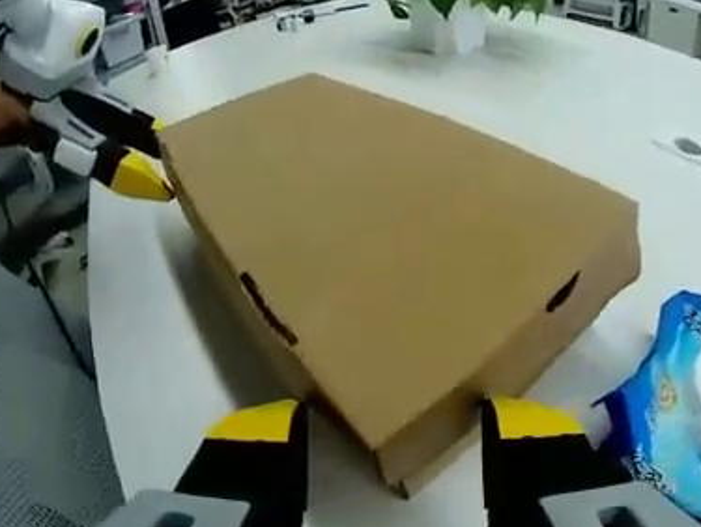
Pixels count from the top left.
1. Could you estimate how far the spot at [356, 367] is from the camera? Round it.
approx. 0.11 metres
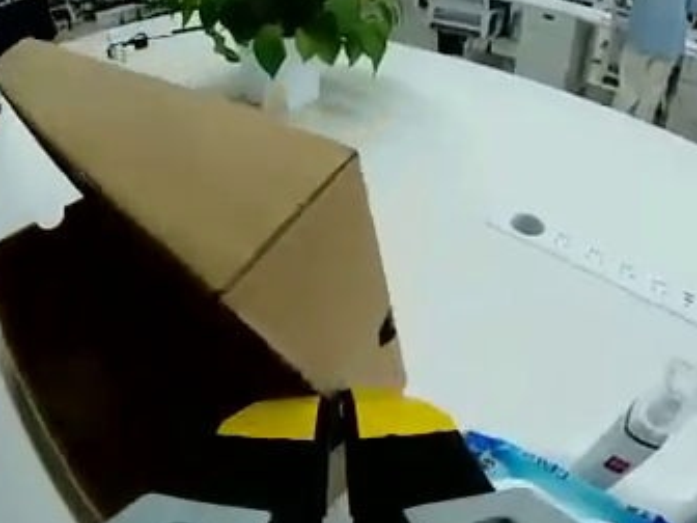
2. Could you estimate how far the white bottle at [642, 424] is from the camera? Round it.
approx. 0.18 metres
